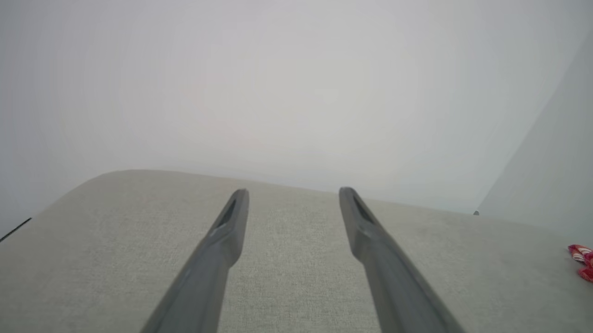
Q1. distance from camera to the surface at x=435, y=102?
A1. It's 0.582 m away.

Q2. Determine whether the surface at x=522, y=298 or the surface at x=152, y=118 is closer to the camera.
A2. The surface at x=522, y=298 is closer to the camera.

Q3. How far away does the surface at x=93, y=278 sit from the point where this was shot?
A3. 0.219 m.

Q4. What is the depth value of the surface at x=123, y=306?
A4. Its depth is about 0.200 m.

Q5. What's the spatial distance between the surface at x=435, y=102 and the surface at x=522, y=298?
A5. Roughly 0.453 m.

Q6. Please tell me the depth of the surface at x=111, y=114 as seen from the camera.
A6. About 0.527 m.

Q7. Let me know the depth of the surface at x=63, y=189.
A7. Estimated at 0.598 m.

